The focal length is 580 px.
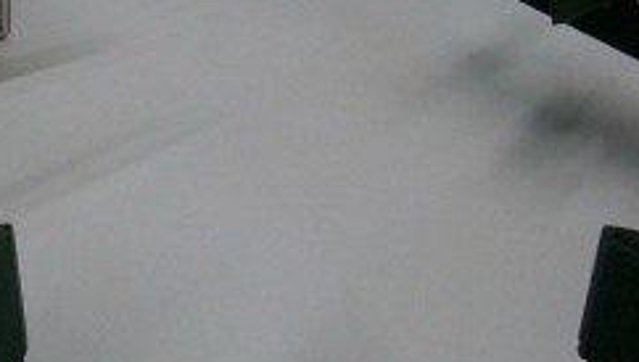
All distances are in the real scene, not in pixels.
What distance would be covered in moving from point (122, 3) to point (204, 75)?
3.00 inches

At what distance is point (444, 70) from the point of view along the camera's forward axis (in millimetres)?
409

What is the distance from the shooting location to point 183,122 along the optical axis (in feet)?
0.86

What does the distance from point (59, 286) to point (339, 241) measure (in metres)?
0.11

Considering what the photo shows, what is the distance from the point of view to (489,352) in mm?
226

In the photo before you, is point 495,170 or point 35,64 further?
point 495,170

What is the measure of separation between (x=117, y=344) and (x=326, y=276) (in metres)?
0.09

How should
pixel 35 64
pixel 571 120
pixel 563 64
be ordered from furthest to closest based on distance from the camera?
pixel 563 64
pixel 571 120
pixel 35 64

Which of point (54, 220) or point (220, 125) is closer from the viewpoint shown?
point (54, 220)

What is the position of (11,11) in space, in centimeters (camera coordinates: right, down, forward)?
(-15.8, -8.7, 28.1)

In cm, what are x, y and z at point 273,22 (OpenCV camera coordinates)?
(-3.1, -10.2, 37.2)

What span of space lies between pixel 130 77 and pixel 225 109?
0.05 m

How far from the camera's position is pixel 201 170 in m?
0.24

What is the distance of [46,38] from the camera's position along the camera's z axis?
275 millimetres

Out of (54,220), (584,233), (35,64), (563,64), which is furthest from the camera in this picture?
(563,64)

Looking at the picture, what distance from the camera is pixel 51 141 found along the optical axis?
0.732 ft

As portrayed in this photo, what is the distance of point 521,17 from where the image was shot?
553 mm

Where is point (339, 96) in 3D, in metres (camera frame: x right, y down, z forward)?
(0.010, -0.048, 0.331)

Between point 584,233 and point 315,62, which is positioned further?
point 315,62

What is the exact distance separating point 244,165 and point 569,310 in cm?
15.6

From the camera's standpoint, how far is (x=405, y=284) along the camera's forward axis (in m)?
0.24

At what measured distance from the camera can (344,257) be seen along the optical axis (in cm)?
23.5

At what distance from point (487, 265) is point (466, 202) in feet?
0.14
